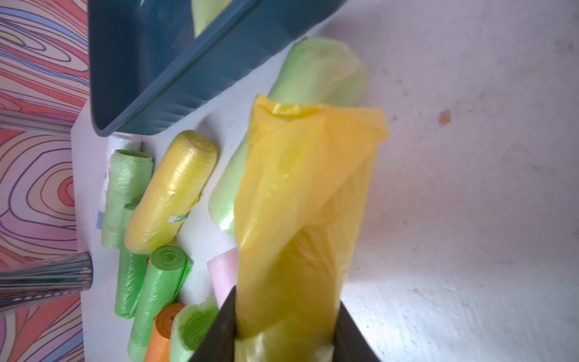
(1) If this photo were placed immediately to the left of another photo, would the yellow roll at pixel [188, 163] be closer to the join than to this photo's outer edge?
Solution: no
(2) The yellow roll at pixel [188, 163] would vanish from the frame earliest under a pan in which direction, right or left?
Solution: right
